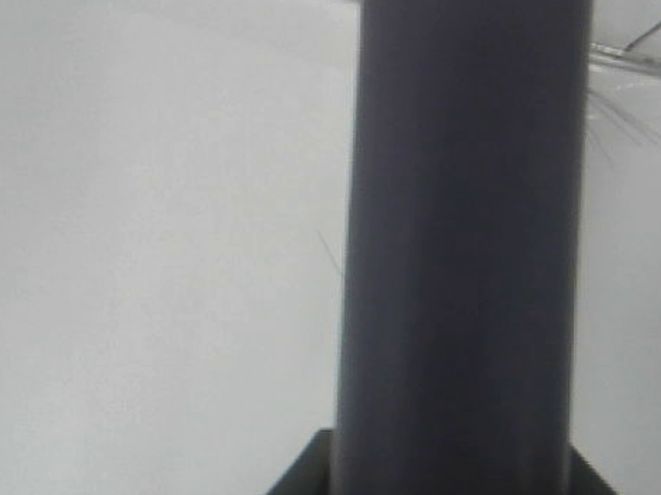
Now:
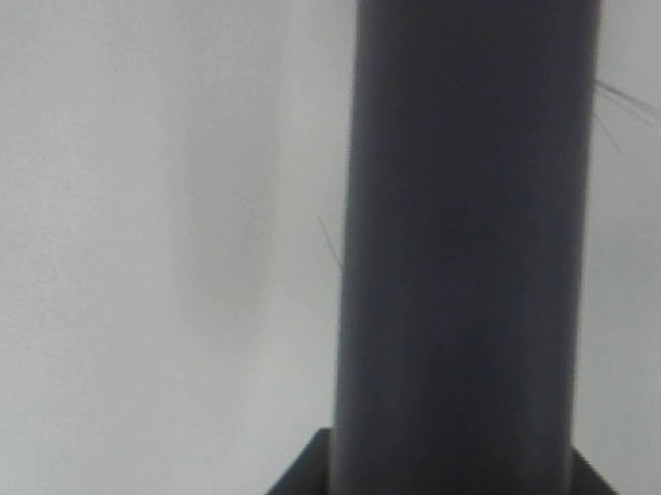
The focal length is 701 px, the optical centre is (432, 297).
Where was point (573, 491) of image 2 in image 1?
on the gripper
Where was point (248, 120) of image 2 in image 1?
hidden
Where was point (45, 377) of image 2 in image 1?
[257, 458]
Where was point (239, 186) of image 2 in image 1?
hidden
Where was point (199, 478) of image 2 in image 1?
out of view
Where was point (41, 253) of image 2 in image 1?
[274, 372]
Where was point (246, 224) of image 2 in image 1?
hidden
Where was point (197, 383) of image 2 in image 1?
hidden
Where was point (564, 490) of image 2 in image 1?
on the gripper
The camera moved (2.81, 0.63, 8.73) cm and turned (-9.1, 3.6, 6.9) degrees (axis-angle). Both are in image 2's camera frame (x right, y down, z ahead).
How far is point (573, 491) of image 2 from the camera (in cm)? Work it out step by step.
Same point in image 1: it moves with the camera, so can't triangulate
Depth by eye ≈ 9.6 cm
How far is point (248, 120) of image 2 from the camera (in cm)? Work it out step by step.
Same point in image 1: hidden, so can't triangulate
Depth by eye ≈ 20.5 cm
